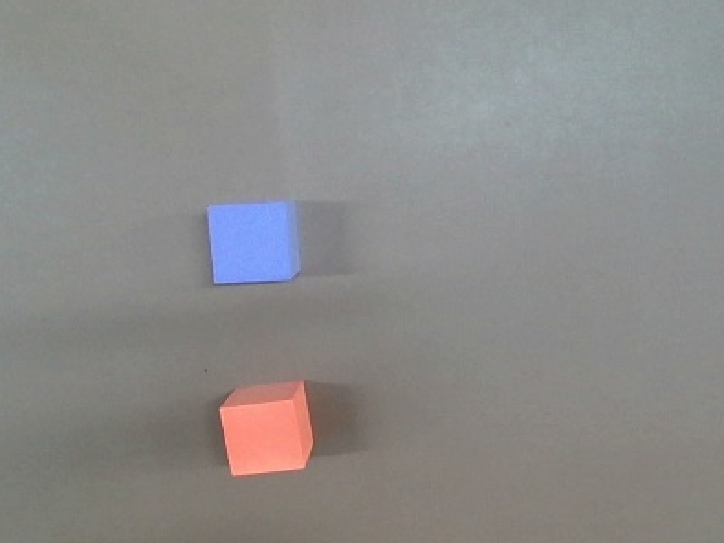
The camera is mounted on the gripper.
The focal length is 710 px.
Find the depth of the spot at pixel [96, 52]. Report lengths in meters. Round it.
0.60
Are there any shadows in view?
Yes, there are.
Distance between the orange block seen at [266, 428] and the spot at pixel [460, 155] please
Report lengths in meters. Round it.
0.27
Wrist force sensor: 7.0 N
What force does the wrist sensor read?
7.0 N
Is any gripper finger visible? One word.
No
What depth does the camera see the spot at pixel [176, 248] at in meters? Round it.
0.62
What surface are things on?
They are on a plain, smooth grey surface.
